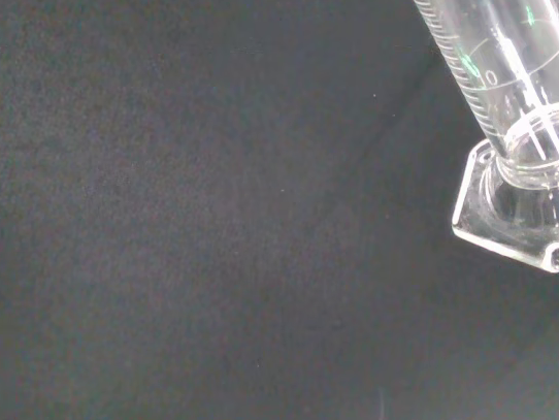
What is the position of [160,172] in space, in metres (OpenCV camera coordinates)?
(-0.058, -0.018, 0.309)

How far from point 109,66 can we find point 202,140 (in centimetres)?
5.6

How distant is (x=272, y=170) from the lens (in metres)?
0.33

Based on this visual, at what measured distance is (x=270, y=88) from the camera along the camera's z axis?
0.31 m

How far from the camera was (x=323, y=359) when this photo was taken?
40.7cm

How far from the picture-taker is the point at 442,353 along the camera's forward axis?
1.457ft

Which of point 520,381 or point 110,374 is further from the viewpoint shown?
point 520,381

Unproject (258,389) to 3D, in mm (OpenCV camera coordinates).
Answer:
(-13, 113, 398)

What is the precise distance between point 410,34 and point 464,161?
90 millimetres

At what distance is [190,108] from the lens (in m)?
0.30

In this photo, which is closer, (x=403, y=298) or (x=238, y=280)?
(x=238, y=280)

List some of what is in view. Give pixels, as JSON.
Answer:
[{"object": "cylinder", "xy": [501, 69]}]

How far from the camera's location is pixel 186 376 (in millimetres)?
373

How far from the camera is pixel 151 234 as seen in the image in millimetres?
323

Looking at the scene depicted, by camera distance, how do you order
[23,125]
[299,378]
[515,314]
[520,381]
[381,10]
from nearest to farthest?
1. [23,125]
2. [381,10]
3. [299,378]
4. [515,314]
5. [520,381]

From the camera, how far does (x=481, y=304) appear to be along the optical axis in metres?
0.43

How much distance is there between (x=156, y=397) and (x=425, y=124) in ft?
0.72

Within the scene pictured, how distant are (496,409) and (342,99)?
0.997 ft
